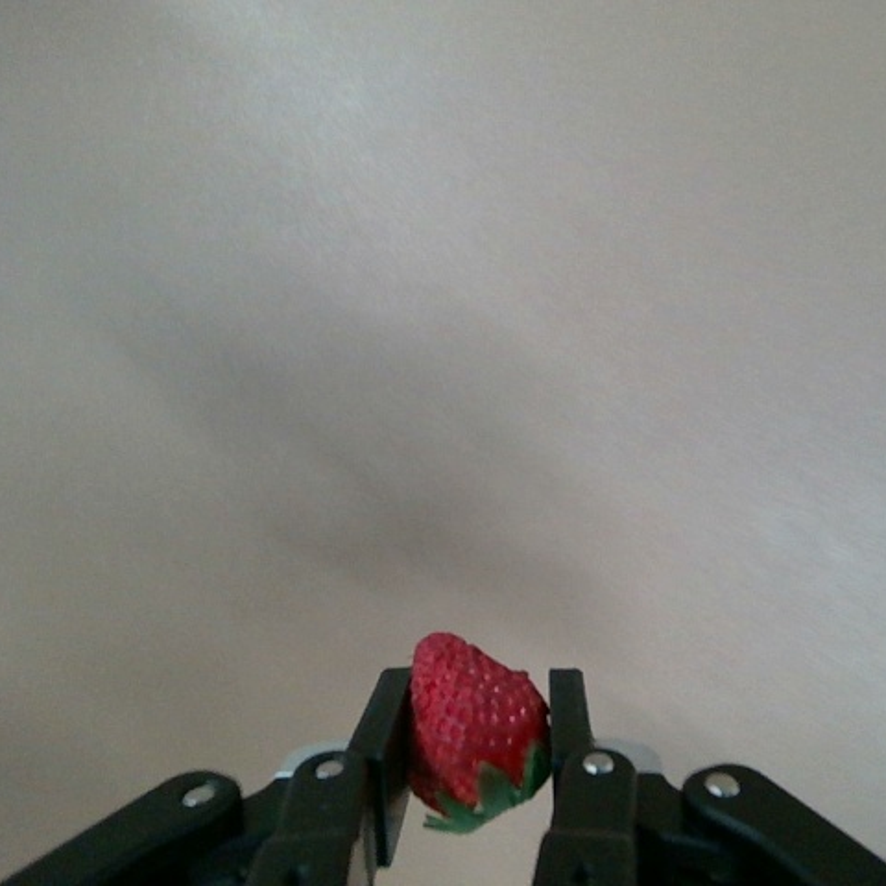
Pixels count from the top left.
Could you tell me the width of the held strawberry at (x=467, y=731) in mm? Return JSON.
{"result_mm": 26}

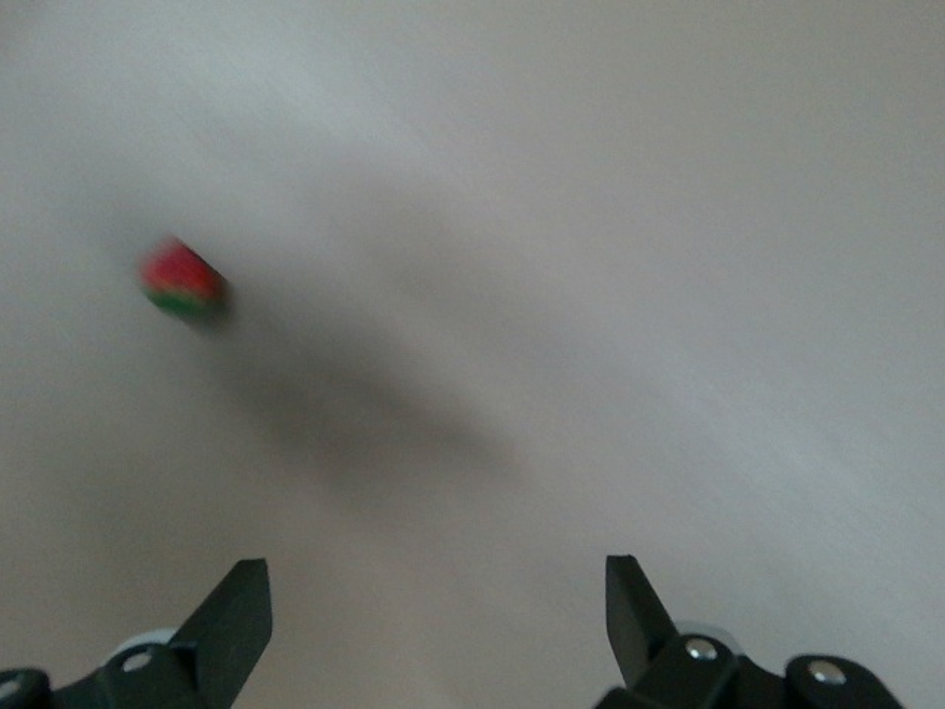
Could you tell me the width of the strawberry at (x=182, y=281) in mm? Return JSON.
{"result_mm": 33}

